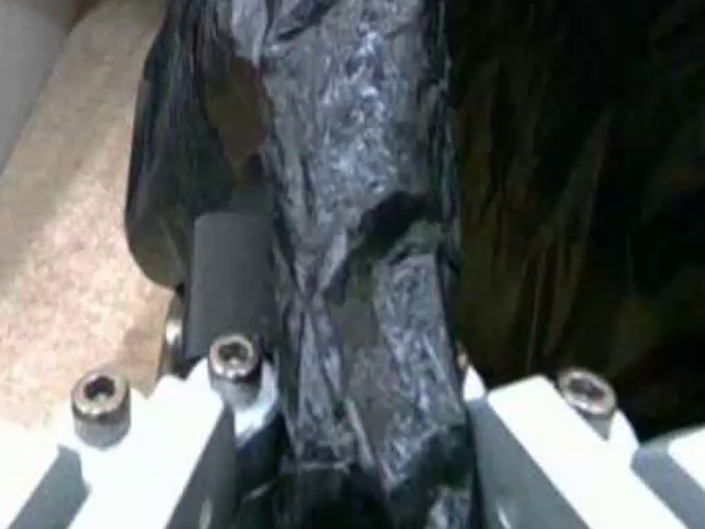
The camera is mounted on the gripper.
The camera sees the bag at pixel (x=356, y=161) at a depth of 94 mm.
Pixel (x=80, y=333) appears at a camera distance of 508 mm.
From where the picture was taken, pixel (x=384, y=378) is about 90 mm away.
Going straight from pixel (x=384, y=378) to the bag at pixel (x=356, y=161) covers 22 mm.
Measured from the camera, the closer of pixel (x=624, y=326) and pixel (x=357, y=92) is pixel (x=357, y=92).
